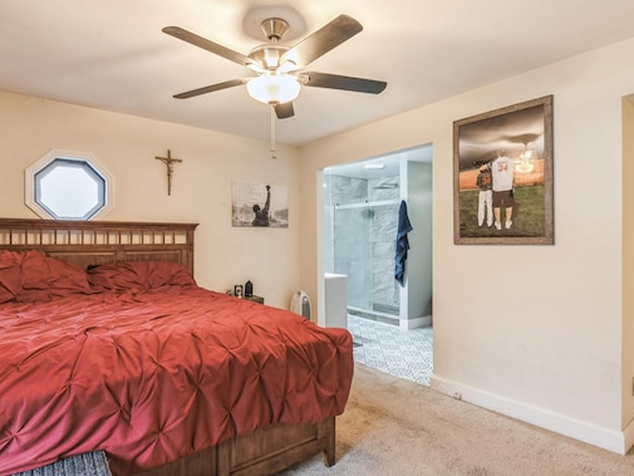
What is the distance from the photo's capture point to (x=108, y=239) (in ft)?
11.0

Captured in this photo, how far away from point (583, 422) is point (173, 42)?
136 inches

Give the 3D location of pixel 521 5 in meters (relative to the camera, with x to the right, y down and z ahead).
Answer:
(1.01, -1.16, 2.00)

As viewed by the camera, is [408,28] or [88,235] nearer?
[408,28]

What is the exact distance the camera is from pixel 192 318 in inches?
81.5

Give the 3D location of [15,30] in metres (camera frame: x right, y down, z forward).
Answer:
(-1.71, -1.18, 2.03)

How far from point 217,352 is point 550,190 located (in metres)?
2.37

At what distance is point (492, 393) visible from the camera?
116 inches

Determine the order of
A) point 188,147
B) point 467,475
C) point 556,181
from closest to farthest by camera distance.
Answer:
point 467,475 → point 556,181 → point 188,147

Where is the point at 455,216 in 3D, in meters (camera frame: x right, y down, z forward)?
(1.11, -0.17, 3.17)

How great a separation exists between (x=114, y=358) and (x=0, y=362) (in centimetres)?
37

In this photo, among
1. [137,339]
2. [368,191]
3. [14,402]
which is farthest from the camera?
[368,191]

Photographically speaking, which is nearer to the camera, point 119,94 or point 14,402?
point 14,402

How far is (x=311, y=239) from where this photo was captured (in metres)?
4.54

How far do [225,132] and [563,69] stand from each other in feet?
9.83

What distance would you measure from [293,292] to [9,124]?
324cm

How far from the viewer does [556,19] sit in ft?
7.00

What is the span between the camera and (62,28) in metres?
2.03

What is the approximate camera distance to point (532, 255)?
9.01ft

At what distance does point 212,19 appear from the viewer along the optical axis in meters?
1.99

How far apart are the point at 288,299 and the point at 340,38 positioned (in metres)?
3.39

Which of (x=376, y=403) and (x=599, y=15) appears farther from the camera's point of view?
(x=376, y=403)

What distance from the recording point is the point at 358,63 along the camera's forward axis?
2552 millimetres
